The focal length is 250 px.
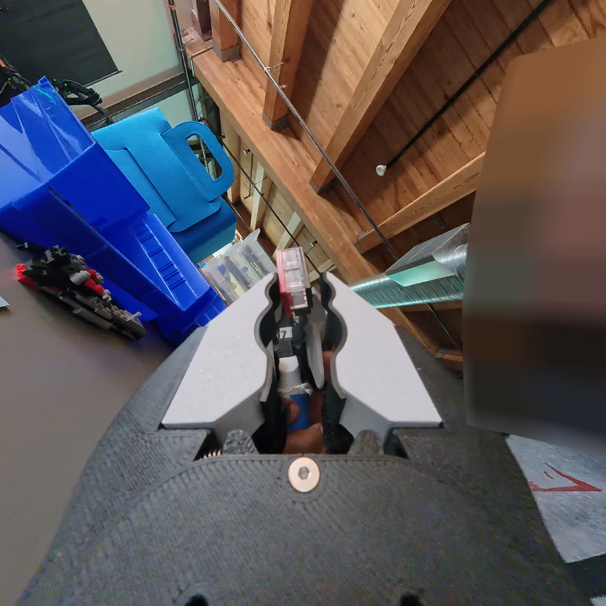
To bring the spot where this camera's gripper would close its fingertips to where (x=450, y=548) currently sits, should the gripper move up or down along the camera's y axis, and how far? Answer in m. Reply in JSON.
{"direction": "down", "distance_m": 0.056}

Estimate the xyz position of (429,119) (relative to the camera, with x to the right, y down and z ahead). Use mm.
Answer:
(1195, -1735, 2404)

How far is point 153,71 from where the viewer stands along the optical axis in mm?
3994

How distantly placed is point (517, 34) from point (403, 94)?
0.957 meters

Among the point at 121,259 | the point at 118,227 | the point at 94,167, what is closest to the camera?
the point at 121,259

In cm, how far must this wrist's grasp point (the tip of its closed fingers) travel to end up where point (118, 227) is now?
49.6

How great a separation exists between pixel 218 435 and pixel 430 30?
3.021 meters

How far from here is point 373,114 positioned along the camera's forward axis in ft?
9.017

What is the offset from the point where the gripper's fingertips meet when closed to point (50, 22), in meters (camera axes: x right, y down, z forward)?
(-2.761, -3.056, 2.630)

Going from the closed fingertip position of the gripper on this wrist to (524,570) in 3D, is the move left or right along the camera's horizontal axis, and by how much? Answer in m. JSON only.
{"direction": "right", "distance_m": 0.034}

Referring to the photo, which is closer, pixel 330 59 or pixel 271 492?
pixel 271 492

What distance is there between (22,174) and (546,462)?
20.07 inches

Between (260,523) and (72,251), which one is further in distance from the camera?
(72,251)

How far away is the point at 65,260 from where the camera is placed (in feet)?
0.642

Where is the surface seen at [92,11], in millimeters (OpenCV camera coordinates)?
(-2480, -3428, 2993)

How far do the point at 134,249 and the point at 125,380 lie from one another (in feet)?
1.019

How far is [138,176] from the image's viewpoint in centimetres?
57.3

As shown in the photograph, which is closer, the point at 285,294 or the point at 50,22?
the point at 285,294

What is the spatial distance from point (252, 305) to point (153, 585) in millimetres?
79

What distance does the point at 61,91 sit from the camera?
259.8 centimetres

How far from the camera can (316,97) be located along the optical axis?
3308mm

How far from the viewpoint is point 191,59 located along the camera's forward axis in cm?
388.7

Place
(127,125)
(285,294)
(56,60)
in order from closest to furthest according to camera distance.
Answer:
(285,294)
(127,125)
(56,60)

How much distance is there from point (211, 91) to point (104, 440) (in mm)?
5435

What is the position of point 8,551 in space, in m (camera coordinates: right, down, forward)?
(-0.098, 0.082, 0.084)

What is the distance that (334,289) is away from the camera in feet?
0.383

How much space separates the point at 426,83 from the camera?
88.27 inches
